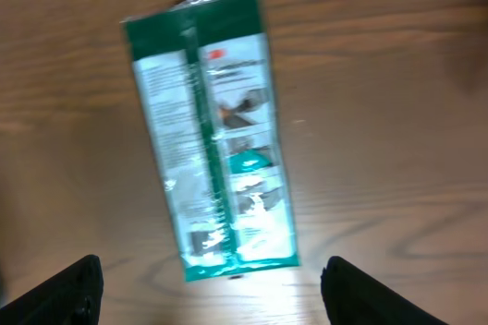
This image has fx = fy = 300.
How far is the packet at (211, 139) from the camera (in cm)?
32.5
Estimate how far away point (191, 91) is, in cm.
30.6
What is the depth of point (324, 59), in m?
0.300
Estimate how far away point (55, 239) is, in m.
0.380
